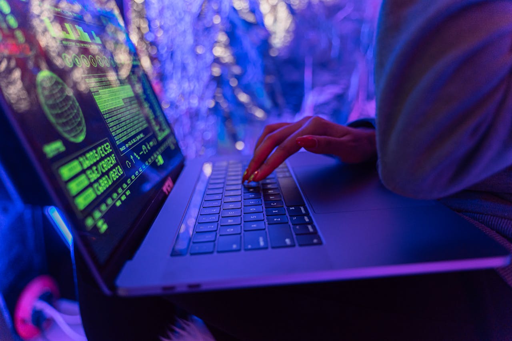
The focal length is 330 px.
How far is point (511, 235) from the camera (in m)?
0.25
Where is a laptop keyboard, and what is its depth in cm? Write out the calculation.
Pixel: (251, 213)
Opposite edges: (199, 212), (309, 214)
Apparent size = √((309 − 199)² + (214 − 212)²) = 110 px
Physical size ≈ 9.6 cm
Depth = focal length × physical size ÷ apparent size = 330 × 9.6 ÷ 110 = 28.8 cm
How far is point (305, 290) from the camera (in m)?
0.26
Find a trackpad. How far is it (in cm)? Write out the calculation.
Pixel: (347, 189)
Opposite edges: (297, 179), (431, 204)
Apparent size = √((431 − 297)² + (204 − 179)²) = 136 px
Physical size ≈ 13.6 cm
Depth = focal length × physical size ÷ apparent size = 330 × 13.6 ÷ 136 = 33.0 cm
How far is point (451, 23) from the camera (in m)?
0.21
